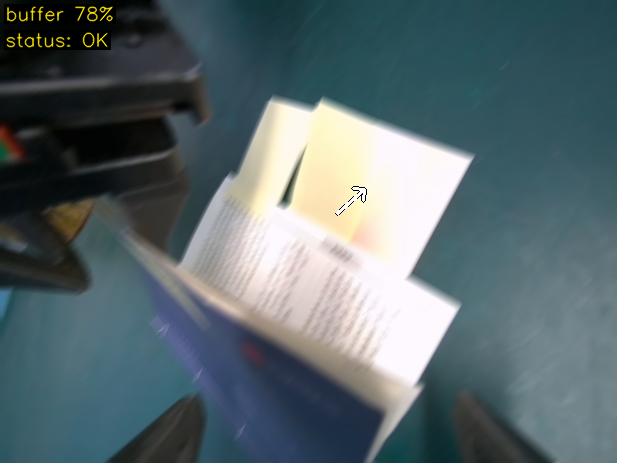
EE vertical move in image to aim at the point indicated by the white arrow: up
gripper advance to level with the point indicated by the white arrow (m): 0.088
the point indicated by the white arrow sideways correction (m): right 0.020
